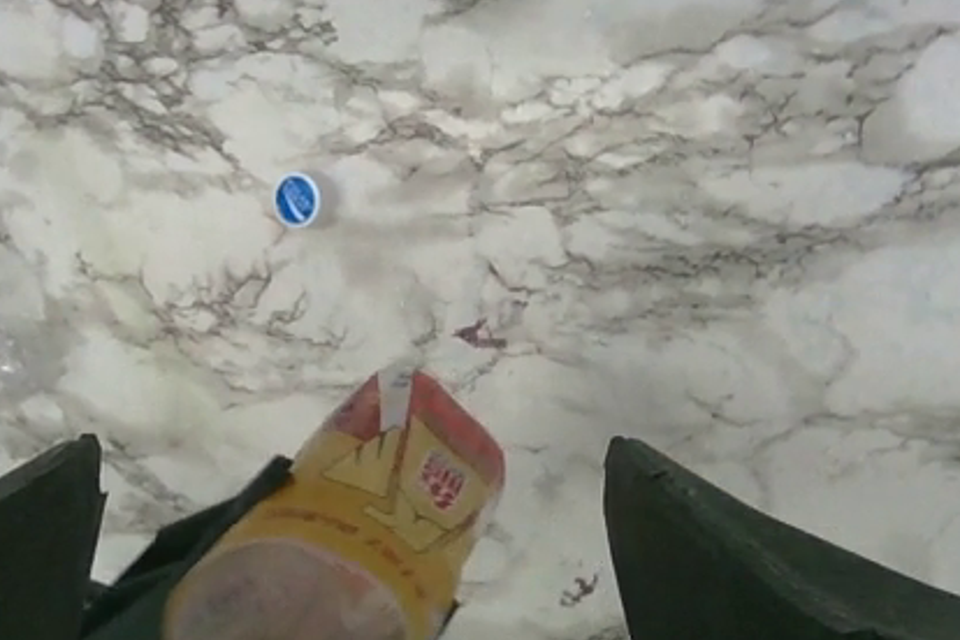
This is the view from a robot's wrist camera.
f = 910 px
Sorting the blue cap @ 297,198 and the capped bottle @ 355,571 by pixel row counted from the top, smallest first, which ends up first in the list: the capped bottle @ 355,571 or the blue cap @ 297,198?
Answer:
the blue cap
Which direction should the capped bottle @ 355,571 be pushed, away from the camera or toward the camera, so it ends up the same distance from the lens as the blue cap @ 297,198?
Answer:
away from the camera
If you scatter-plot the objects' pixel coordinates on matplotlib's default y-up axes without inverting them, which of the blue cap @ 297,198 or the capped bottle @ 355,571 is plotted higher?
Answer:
the capped bottle
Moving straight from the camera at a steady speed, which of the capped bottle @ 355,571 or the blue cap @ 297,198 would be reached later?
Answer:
the blue cap
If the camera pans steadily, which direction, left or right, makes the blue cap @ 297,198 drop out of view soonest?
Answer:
right
